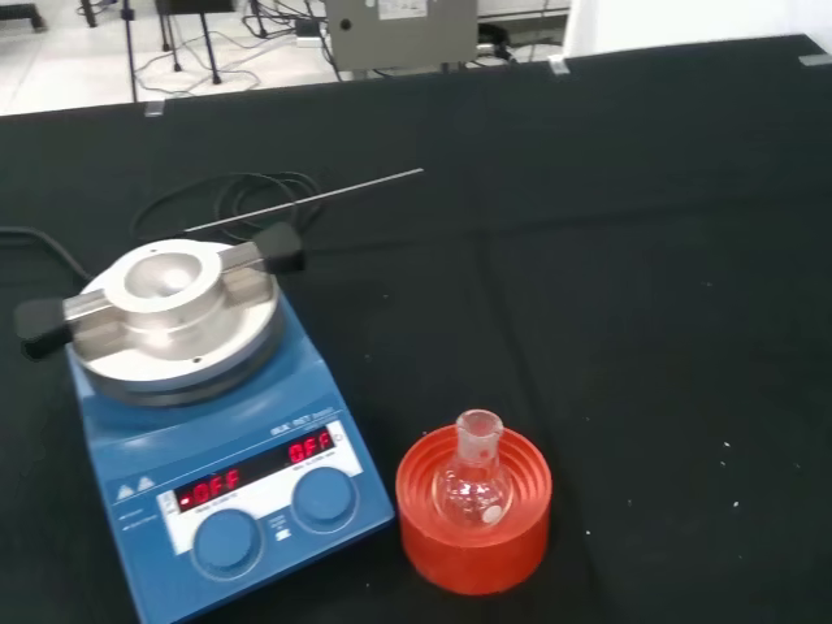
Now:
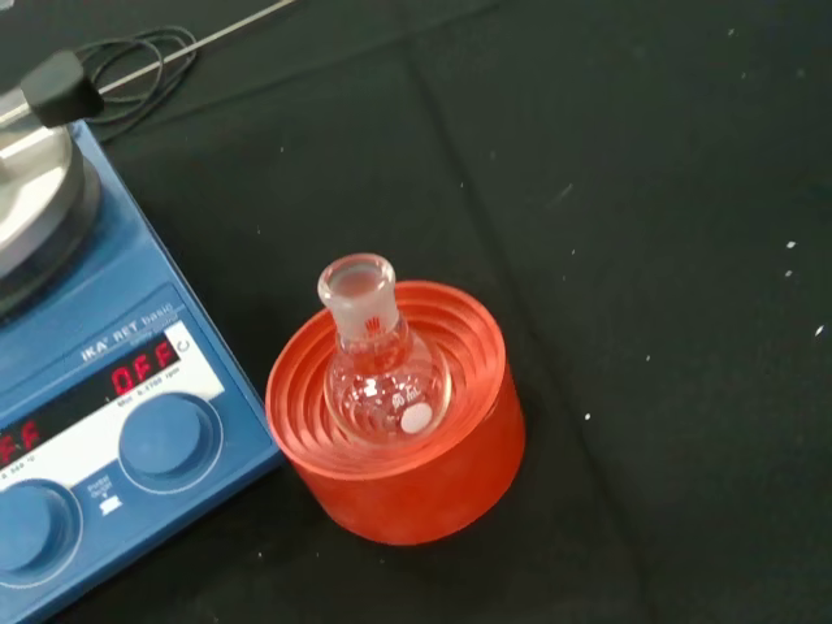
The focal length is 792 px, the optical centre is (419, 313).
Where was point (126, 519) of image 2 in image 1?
[292, 545]
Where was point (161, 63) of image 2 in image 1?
[294, 205]
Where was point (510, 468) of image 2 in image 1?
[538, 557]
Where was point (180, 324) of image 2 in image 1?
[337, 422]
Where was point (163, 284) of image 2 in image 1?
[328, 393]
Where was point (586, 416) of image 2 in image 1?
[587, 532]
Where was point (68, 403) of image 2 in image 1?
[260, 462]
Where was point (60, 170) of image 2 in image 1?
[270, 304]
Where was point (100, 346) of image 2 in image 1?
[284, 427]
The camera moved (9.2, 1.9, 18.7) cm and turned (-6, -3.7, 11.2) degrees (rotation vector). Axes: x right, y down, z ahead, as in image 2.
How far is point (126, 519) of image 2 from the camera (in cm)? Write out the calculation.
Match in image 1: (292, 545)
Lens distortion: small
Without the rotation = (292, 545) rotated by (6, 3.7, -11.2) degrees = (384, 471)
Parallax in x = 384 − 126 = 258 px
Pixels from centre = 384 − 419 = -35 px
Depth = (focal length × move right − pixels from centre × move ahead) ÷ parallax = (792 × 9.2 − (-35) × 18.7) ÷ 258 = (7286.4 − (-654.5)) ÷ 258 = 7940.9 ÷ 258 = 30.8 cm
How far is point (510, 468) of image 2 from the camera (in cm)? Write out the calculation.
Match in image 1: (538, 557)
Lens distortion: small
Without the rotation = (538, 557) rotated by (6, 3.7, -11.2) degrees = (624, 440)
Parallax in x = 624 − 510 = 114 px
Pixels from centre = 624 − 419 = 205 px
Depth = (focal length × move right − pixels from centre × move ahead) ÷ parallax = (792 × 9.2 − 205 × 18.7) ÷ 114 = (7286.4 − 3833.5) ÷ 114 = 3452.9 ÷ 114 = 30.3 cm
